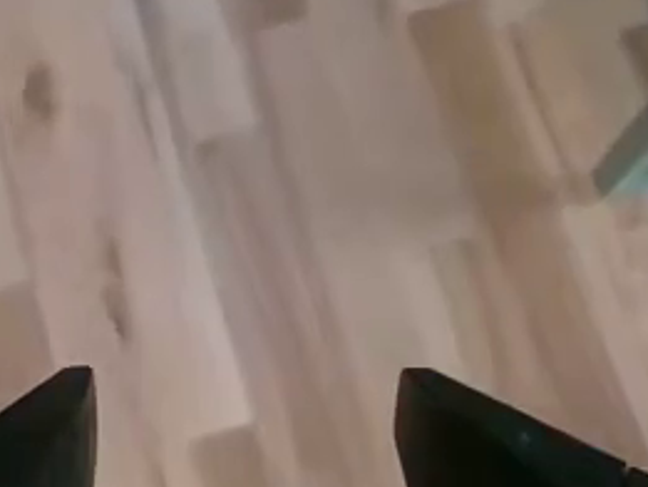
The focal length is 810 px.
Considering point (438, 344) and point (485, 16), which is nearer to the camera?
point (438, 344)

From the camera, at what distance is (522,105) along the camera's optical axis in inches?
16.34

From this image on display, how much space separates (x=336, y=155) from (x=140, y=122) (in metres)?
0.105

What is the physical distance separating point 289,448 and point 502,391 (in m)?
0.101

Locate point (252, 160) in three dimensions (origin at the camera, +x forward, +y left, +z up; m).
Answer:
(0.415, 0.038, 0.043)

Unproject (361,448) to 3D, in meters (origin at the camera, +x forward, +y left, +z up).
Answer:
(0.383, -0.016, -0.096)

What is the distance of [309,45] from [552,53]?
11.9cm

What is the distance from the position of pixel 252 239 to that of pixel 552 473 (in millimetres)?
335

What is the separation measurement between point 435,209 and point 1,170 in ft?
0.756

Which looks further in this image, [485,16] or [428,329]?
[485,16]

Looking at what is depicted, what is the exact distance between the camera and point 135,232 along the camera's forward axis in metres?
0.410

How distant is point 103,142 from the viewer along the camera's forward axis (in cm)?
42.1

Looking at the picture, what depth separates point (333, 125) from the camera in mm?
417

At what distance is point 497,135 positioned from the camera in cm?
41.2

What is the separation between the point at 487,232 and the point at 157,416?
0.599ft

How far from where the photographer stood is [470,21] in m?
0.426

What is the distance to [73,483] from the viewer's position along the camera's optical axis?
8.6 centimetres

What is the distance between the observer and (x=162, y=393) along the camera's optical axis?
39.1 cm

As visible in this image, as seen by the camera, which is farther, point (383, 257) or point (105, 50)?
point (105, 50)

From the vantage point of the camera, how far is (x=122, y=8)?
1.433 feet

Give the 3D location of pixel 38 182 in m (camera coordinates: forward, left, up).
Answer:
(0.418, 0.154, 0.033)
